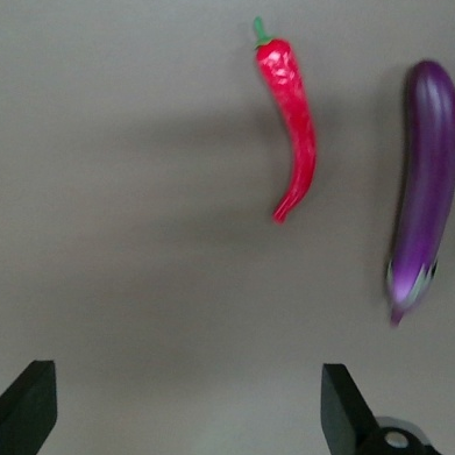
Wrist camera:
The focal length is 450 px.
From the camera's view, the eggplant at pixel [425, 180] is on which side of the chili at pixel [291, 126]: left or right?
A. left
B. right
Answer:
B.
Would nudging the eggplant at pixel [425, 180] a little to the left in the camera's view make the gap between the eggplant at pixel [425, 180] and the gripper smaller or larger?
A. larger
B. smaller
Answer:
B.
